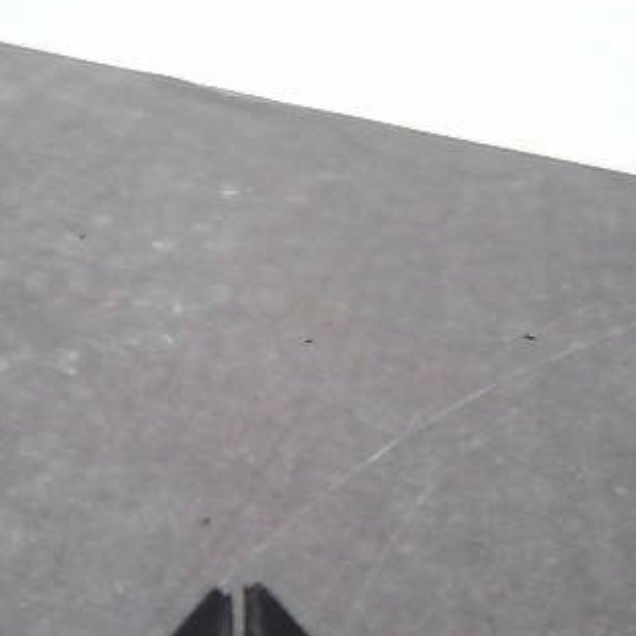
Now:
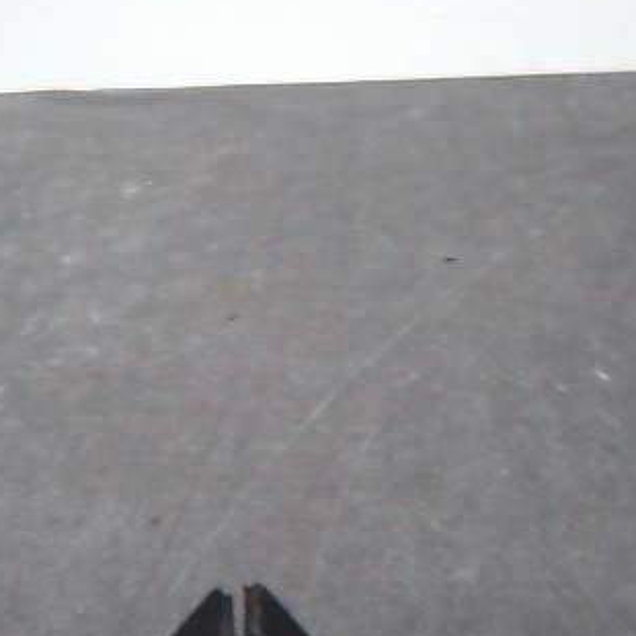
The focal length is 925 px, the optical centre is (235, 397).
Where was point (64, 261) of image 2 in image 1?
[154, 246]
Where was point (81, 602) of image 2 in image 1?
[122, 582]
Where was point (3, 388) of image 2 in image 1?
[77, 355]
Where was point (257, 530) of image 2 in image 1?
[303, 555]
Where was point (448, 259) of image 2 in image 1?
[528, 336]
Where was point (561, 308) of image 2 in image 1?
[631, 413]
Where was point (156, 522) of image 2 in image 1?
[207, 522]
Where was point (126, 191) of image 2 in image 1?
[224, 192]
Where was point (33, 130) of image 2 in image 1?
[145, 110]
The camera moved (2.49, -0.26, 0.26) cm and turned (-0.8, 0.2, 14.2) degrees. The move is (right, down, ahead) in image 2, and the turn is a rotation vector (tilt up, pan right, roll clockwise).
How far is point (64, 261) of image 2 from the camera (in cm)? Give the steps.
Match in image 1: (154, 246)
Lens distortion: small
Corrected for the turn = (154, 246) rotated by (0.8, -0.2, -14.2) degrees = (114, 258)
Disparity in x = 114 - 64 = 50 px
Pixels from centre = 114 - 235 = -121 px
Depth = (focal length * move right - pixels from centre * move ahead) / disparity = (925 * 2.49 - (-121) * 0.26) / 50 = (2303.25 - (-31.46)) / 50 = 2334.71 / 50 = 46.7 cm
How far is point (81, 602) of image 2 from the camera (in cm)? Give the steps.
Match in image 1: (122, 582)
Lens distortion: small
Corrected for the turn = (122, 582) rotated by (0.8, -0.2, -14.2) degrees = (166, 591)
Disparity in x = 166 - 81 = 85 px
Pixels from centre = 166 - 235 = -69 px
Depth = (focal length * move right - pixels from centre * move ahead) / disparity = (925 * 2.49 - (-69) * 0.26) / 85 = (2303.25 - (-17.94)) / 85 = 2321.19 / 85 = 27.3 cm
